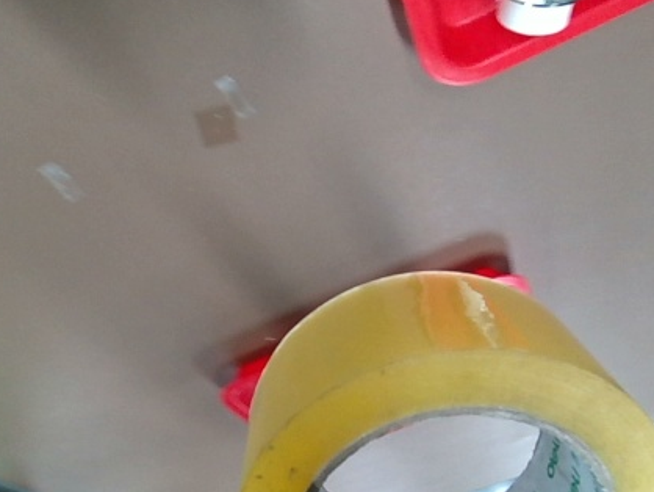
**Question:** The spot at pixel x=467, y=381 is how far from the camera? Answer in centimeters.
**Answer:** 13.2 centimeters

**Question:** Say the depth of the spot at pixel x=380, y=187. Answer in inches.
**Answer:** 19.5 inches

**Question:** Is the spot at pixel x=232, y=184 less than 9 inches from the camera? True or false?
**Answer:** false

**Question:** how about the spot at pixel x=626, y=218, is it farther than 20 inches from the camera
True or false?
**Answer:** true

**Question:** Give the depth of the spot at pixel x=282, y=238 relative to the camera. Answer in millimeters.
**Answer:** 514 millimeters

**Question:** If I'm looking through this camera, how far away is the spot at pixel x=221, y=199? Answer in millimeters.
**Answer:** 465 millimeters

